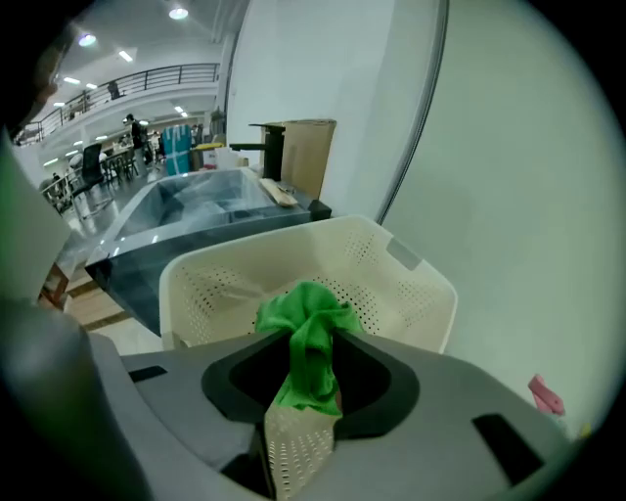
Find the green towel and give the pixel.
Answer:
(305, 316)

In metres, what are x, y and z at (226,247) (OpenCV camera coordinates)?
(-0.117, -0.009, 0.182)

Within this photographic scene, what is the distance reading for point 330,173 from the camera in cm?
35.4

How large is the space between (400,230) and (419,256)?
0.24m

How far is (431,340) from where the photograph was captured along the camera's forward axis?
0.19 meters

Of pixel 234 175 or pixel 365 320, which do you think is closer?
pixel 365 320

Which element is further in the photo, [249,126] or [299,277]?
[249,126]

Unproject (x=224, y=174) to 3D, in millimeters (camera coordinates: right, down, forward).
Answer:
(-368, -329, 514)

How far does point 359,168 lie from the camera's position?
30.5 cm

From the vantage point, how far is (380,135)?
0.27 m

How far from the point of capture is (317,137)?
33.7 centimetres

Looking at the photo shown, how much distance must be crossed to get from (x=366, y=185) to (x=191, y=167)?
2.86 metres

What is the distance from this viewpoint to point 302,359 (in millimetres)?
84

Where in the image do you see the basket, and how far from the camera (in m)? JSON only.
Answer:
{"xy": [391, 269], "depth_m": 0.282}

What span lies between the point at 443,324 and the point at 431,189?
35.4cm

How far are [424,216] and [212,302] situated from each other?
55.1cm

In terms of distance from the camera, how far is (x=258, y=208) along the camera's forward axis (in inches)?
11.22

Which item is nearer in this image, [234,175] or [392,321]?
[392,321]

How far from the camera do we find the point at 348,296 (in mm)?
308
